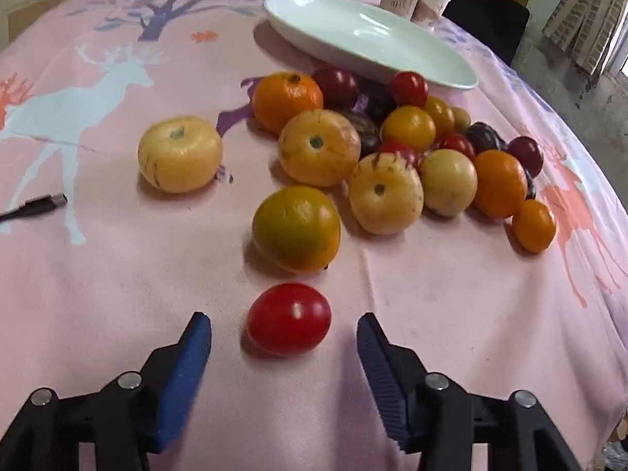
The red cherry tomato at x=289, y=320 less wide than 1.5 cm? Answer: no
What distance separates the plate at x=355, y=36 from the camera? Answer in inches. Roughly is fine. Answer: about 13 in
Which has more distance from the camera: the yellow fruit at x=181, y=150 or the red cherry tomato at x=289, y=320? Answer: the yellow fruit
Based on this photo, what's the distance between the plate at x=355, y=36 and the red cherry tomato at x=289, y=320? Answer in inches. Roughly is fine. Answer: about 14 in
